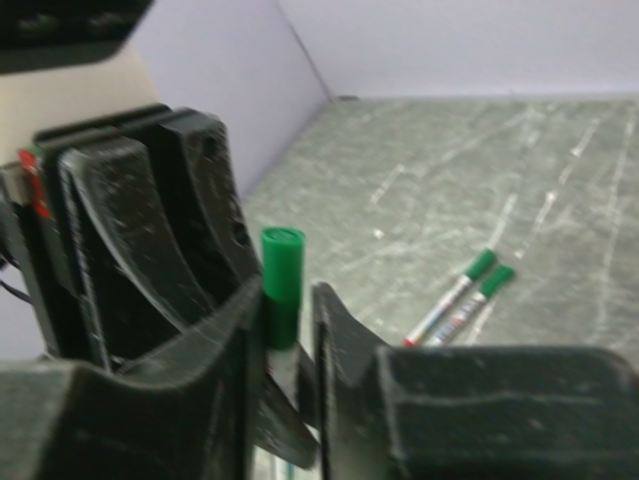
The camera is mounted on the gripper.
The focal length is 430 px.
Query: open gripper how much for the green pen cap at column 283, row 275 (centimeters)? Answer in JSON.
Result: {"estimate_cm": 1}
